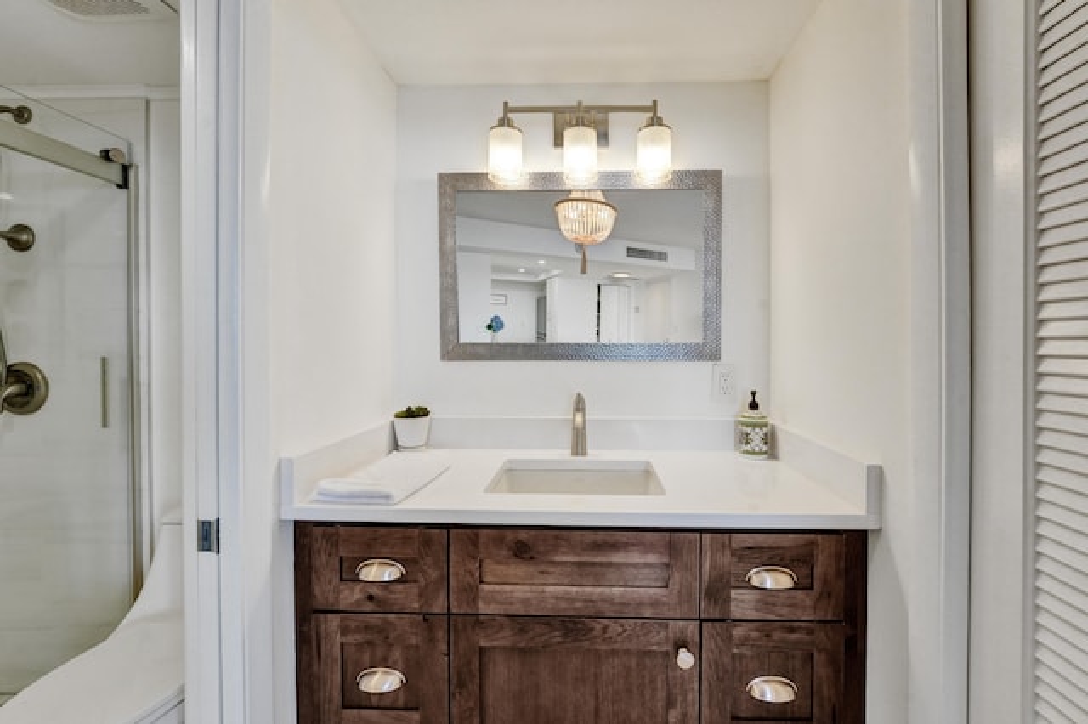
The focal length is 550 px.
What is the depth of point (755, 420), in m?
1.803
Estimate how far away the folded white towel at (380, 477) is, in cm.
142.2
